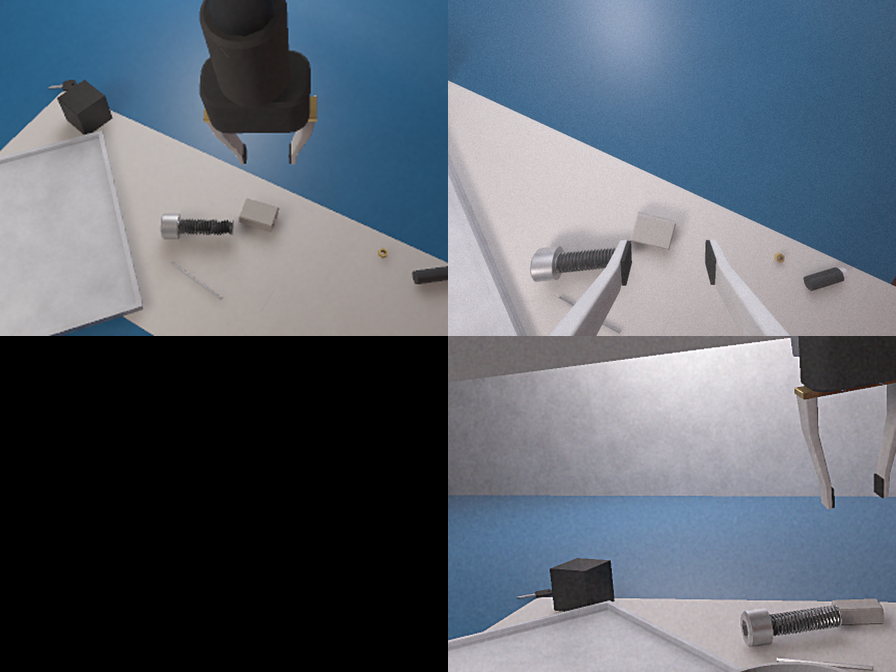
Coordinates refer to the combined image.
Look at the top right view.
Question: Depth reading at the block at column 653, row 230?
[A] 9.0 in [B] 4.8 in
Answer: [A]

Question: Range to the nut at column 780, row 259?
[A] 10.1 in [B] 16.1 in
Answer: [A]

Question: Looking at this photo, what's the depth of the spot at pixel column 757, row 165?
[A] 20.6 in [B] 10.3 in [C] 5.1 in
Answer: [B]

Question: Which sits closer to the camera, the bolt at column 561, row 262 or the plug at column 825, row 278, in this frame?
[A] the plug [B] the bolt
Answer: [B]

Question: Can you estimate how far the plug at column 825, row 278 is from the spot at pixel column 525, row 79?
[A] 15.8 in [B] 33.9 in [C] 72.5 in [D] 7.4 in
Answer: [A]

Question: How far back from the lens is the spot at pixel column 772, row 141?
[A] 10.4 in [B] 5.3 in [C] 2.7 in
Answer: [A]

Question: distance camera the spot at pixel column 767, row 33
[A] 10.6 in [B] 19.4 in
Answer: [A]

